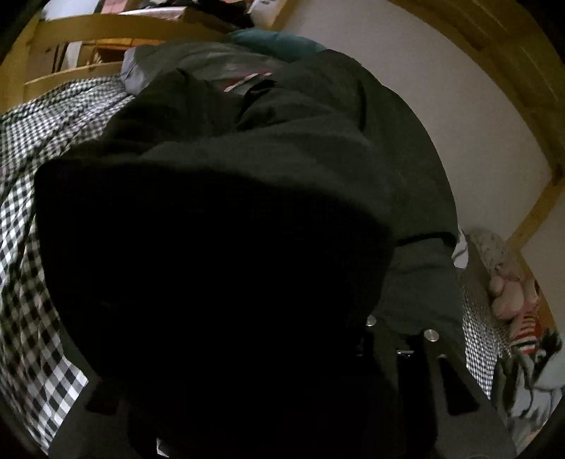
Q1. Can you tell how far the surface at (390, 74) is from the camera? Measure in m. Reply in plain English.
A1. The camera is 0.713 m from the surface at (390, 74).

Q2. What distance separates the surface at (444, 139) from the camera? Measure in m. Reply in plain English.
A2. I'd estimate 0.752 m.

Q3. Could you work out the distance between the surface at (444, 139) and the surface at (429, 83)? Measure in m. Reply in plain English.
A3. Somewhere around 0.280 m.

